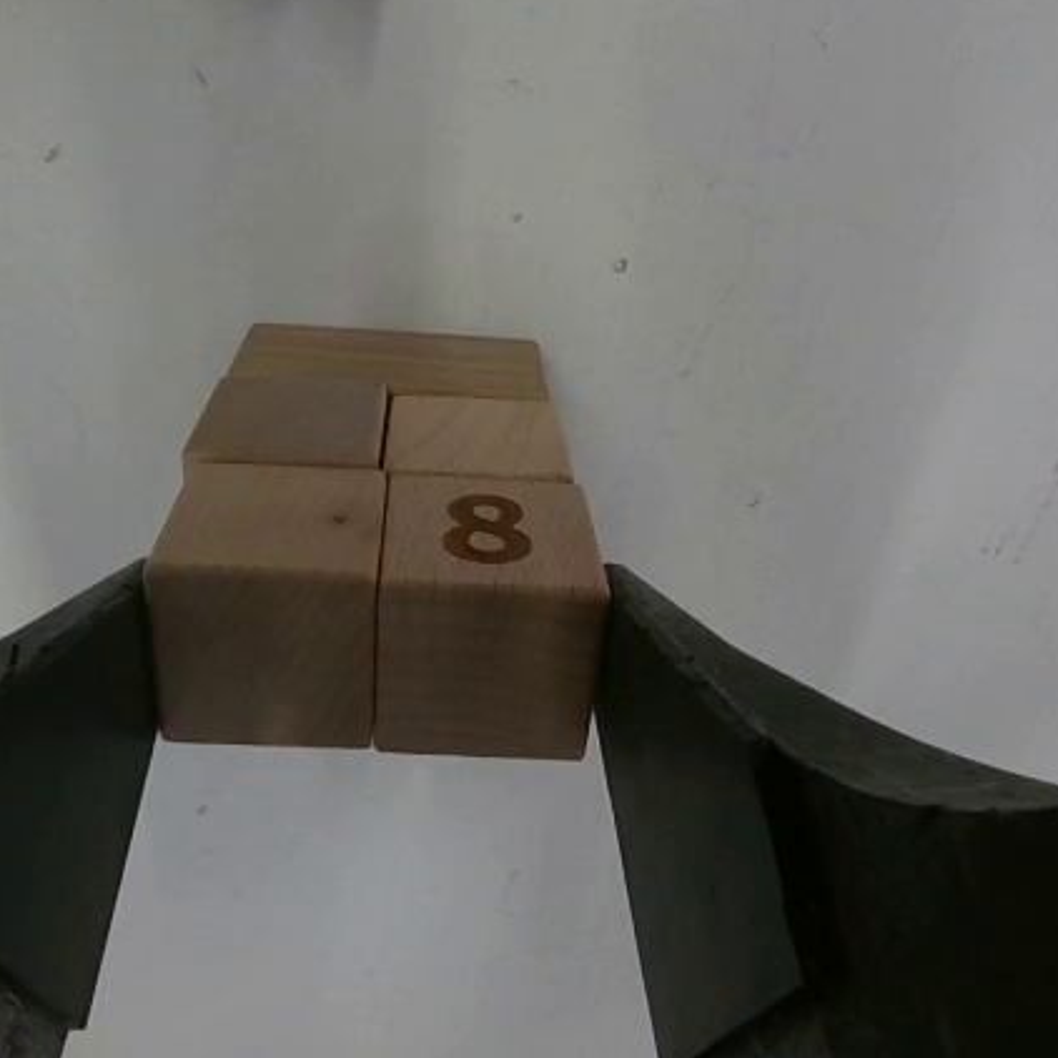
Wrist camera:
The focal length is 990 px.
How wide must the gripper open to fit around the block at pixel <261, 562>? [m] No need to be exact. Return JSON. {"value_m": 0.03}
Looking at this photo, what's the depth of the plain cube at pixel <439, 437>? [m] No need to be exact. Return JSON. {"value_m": 0.16}
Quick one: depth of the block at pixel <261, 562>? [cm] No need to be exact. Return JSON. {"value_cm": 13}
